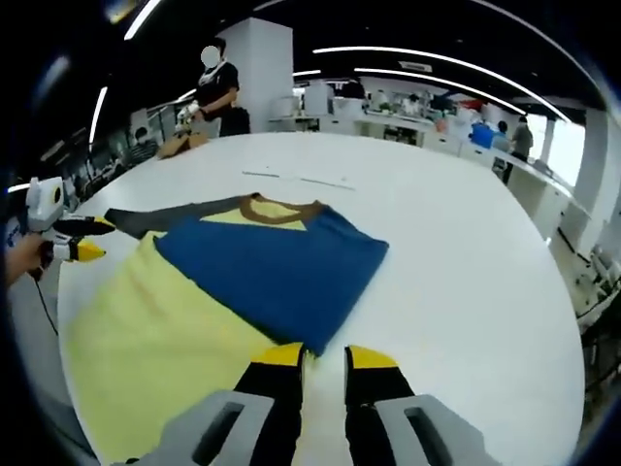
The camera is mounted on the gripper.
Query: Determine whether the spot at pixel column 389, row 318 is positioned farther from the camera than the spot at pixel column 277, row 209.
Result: No.
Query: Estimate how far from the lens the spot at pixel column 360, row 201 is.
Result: It's 32.5 centimetres away.
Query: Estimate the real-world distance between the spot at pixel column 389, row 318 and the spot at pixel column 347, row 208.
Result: approx 19.1 centimetres
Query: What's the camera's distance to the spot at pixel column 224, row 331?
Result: The camera is 14.4 centimetres from the spot at pixel column 224, row 331.
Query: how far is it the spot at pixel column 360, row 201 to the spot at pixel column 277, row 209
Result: It's about 13.2 centimetres.
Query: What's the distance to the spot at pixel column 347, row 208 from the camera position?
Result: Roughly 30.7 centimetres from the viewpoint.
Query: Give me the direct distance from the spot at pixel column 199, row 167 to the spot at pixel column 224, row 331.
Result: Looks like 62.6 centimetres.
